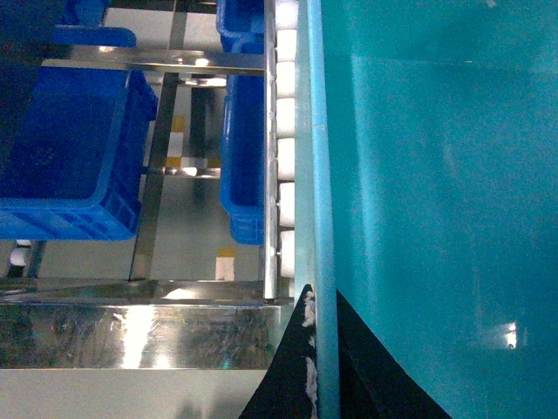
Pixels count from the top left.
Prompt: Which of the surface at 162,338 and the white roller track near 287,131 is at the greater distance from the camera?
1) the surface at 162,338 2) the white roller track near 287,131
Response: 2)

Prompt: Does the surface at 465,379 lie beyond 0.1 m of the camera?
1) Yes 2) No
Response: 1)

Prompt: What depth would a depth sensor at the camera report for the surface at 33,250?
1) 0.61 m 2) 0.94 m 3) 0.40 m 4) 0.26 m
Response: 1)

